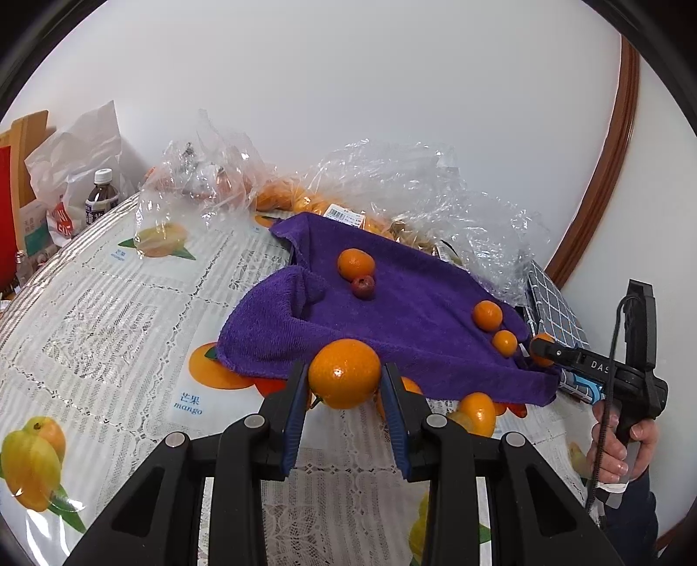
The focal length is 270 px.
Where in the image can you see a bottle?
(102, 196)

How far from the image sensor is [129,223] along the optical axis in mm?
226

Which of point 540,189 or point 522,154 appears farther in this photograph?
point 540,189

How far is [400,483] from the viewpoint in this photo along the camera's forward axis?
5.36 inches

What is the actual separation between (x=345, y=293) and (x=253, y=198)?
19.2cm

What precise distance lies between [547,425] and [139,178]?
80.8 centimetres

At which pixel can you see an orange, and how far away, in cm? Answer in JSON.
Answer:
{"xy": [356, 263], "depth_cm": 27.9}

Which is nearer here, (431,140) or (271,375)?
(271,375)

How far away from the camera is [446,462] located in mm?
60

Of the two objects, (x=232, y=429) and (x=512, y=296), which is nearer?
(x=232, y=429)

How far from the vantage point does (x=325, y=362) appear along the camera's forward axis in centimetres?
11.4

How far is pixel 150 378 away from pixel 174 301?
0.073 meters

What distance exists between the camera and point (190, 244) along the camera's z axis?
244mm

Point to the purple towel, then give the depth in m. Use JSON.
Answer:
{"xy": [414, 314], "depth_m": 0.292}

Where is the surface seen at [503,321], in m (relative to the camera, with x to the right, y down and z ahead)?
(0.241, 0.029, 0.353)

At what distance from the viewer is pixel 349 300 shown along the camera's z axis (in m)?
0.265

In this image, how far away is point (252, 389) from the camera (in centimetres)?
15.3

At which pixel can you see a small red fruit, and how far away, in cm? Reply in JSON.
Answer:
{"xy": [363, 287], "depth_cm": 26.5}

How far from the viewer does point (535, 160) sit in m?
0.450

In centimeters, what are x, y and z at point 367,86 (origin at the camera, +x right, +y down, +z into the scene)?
(4.1, -38.7, 36.3)

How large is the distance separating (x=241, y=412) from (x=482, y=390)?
20.4cm
